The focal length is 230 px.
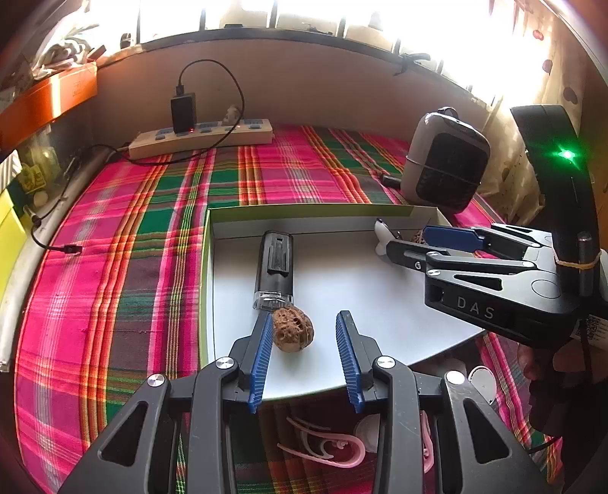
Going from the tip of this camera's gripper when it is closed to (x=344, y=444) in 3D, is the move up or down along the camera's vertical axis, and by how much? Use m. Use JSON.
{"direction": "down", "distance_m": 0.069}

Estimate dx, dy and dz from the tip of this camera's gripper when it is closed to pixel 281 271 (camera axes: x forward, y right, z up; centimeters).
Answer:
(3.2, -1.6, 2.6)

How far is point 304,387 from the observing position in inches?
5.26

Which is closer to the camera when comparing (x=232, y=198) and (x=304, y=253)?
(x=304, y=253)

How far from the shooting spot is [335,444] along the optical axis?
101 millimetres

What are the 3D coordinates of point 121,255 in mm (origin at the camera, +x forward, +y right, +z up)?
(176, -175, 3)

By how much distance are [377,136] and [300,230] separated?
42.2cm

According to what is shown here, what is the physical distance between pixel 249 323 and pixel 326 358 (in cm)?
5.9

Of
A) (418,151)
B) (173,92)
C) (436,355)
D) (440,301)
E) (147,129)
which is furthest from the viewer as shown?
(147,129)

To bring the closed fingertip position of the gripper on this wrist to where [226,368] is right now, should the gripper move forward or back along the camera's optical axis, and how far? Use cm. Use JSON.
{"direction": "back", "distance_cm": 5.7}

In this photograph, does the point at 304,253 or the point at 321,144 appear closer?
the point at 304,253

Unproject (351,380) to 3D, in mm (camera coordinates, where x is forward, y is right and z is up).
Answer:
(78, 18, -46)

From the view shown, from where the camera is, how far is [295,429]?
116 mm

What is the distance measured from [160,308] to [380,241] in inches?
7.78

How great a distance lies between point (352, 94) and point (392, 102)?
10.4 centimetres

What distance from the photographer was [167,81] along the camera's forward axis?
29.8 cm

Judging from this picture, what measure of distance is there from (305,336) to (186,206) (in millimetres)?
192

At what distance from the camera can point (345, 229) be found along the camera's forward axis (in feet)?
0.752

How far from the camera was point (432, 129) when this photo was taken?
0.219m

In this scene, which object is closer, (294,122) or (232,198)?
(232,198)

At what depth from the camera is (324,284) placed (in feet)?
0.618

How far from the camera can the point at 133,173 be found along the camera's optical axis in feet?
0.888

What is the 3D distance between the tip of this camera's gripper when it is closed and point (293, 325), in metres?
0.009

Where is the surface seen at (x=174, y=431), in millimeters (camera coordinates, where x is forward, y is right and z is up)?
(54, -44, -59)

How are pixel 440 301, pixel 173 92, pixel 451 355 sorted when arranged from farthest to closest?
1. pixel 173 92
2. pixel 451 355
3. pixel 440 301

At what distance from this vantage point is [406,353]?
0.514 feet

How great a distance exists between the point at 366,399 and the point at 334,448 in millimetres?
77
